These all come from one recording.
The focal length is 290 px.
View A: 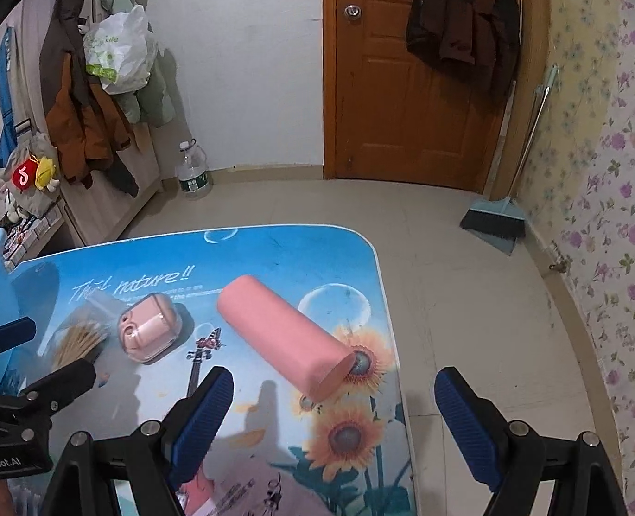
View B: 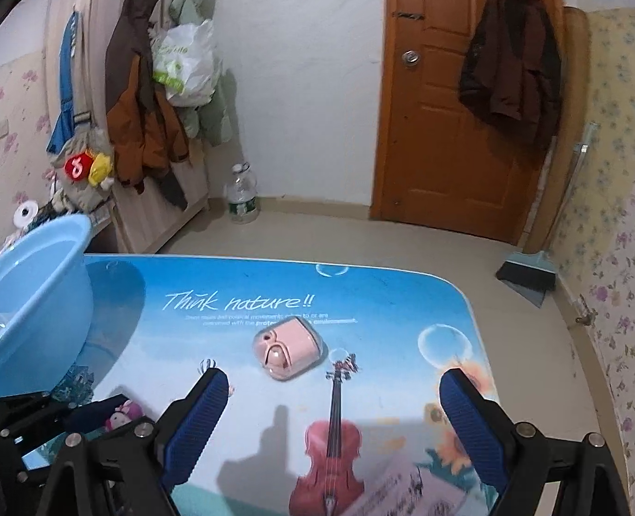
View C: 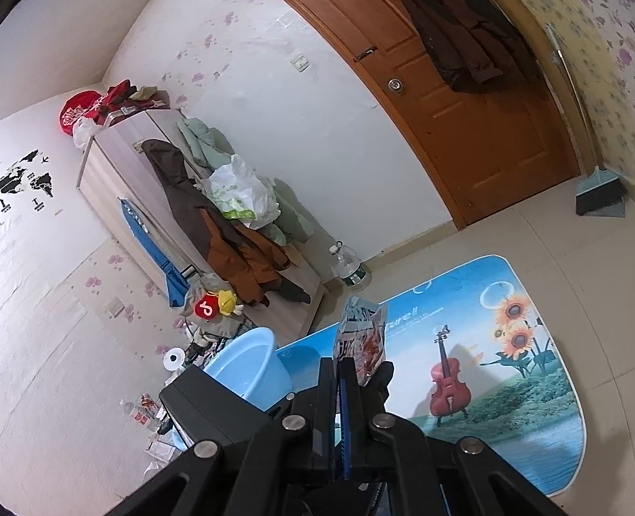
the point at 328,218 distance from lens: 1770 millimeters
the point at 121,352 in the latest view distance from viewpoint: 1119 millimeters
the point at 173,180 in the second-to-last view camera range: 1201 millimeters
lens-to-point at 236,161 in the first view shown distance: 1470 millimeters
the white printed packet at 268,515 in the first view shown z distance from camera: 90 millimeters
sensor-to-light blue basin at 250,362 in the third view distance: 502 millimeters
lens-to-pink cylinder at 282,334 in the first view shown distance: 150 millimeters
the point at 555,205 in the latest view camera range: 1073 millimeters
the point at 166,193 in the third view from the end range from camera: 1535 millimeters
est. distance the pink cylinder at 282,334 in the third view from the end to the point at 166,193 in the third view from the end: 1713 millimeters
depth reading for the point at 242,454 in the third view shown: 64 millimeters
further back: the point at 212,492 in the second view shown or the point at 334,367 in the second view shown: The point at 334,367 in the second view shown
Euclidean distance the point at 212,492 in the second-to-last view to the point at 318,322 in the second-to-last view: 161 millimeters
